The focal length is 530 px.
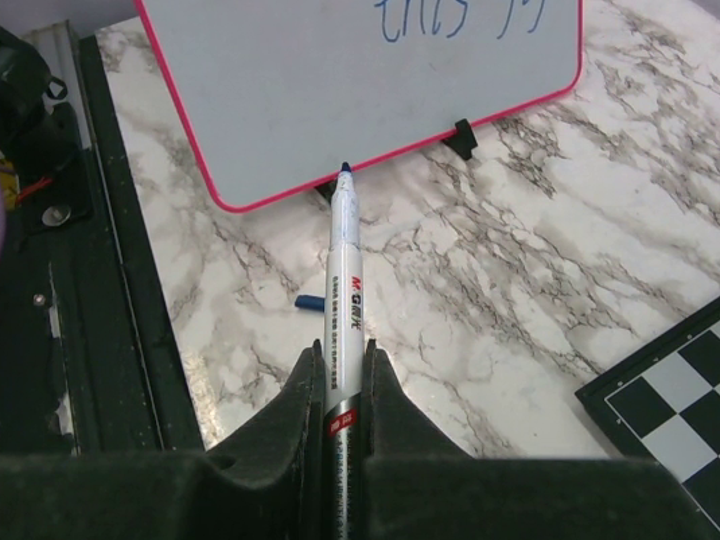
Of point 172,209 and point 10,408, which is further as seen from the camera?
point 172,209

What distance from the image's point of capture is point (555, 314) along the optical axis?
0.44 m

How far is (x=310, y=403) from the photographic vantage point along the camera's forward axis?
9.9cm

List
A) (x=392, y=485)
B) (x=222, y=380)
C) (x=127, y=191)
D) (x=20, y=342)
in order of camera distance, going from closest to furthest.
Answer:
1. (x=392, y=485)
2. (x=222, y=380)
3. (x=20, y=342)
4. (x=127, y=191)

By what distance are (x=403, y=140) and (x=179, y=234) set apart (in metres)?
0.24

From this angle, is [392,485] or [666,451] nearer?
[392,485]

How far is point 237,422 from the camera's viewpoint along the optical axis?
421mm

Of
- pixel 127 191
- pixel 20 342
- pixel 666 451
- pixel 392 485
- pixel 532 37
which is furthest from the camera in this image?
pixel 127 191

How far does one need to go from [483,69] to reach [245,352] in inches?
14.31

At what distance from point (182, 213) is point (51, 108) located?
25.6 cm

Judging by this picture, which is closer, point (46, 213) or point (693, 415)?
point (693, 415)

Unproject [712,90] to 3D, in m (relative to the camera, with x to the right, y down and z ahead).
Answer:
(0.384, -0.195, 0.570)

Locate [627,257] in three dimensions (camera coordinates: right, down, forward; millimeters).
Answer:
(240, -11, 466)

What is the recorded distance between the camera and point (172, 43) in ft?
1.37

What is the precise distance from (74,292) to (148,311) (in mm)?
80

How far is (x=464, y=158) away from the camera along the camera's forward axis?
0.55 meters

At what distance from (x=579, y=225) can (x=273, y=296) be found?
0.954 feet

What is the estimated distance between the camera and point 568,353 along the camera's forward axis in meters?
0.42

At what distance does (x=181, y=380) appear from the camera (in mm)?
449

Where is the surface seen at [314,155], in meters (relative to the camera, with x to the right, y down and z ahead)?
(-0.042, -0.105, 0.494)

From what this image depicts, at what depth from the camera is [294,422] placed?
3.53 inches

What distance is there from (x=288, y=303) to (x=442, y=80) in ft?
0.87

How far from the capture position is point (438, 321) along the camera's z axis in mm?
451
